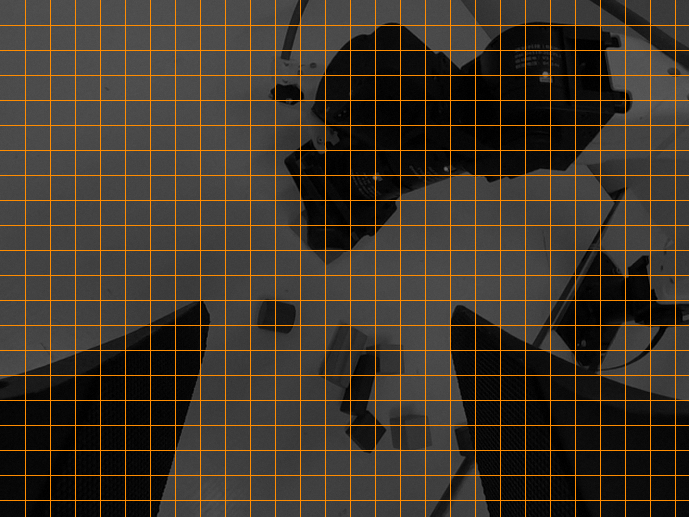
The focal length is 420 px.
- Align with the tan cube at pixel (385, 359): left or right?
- Right
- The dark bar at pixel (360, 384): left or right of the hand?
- Right
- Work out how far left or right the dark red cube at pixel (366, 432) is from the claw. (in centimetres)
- Right by 2.9 cm
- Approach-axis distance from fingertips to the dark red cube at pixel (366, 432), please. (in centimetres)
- 5.6 cm
